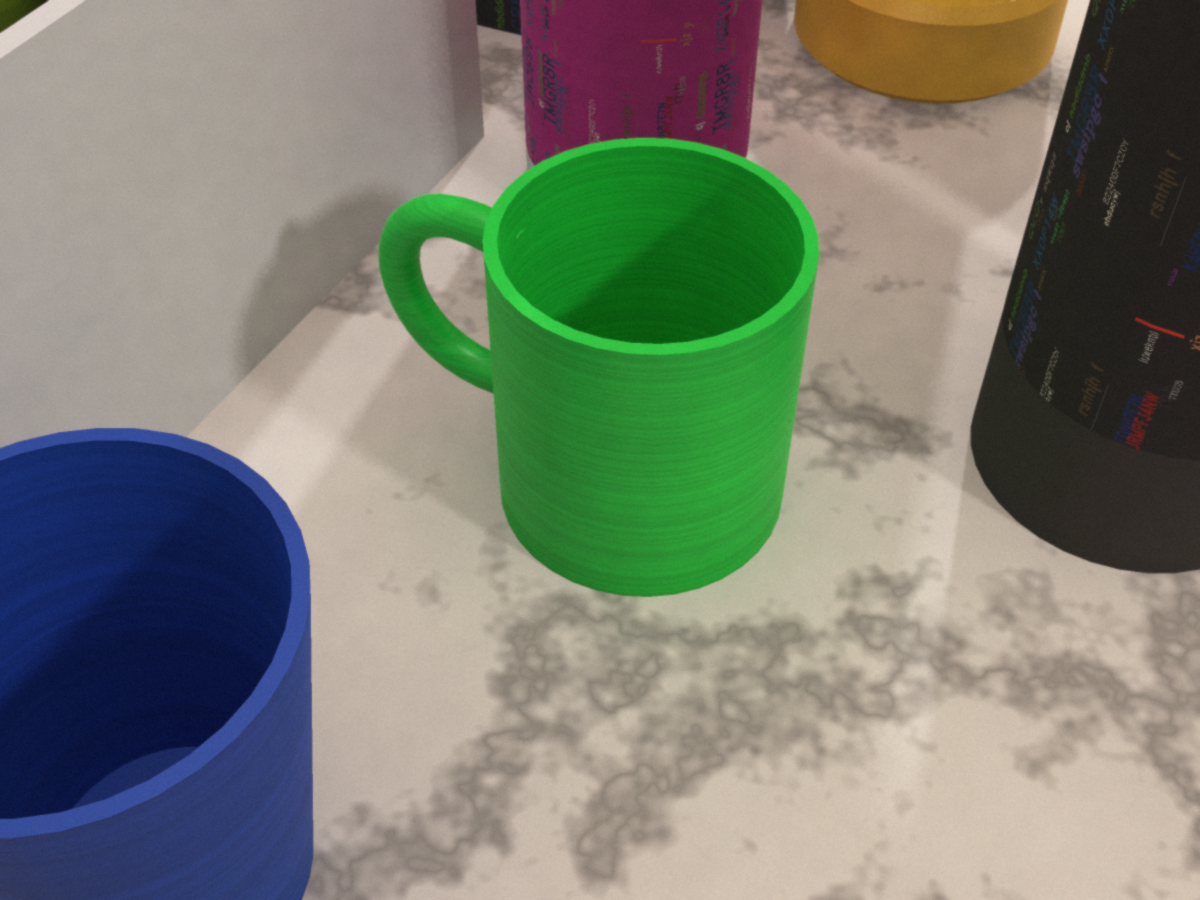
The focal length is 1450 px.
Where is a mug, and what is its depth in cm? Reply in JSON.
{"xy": [621, 418], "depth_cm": 29.3}
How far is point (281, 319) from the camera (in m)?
0.391
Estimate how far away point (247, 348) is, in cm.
38.1
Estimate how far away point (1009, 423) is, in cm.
34.2
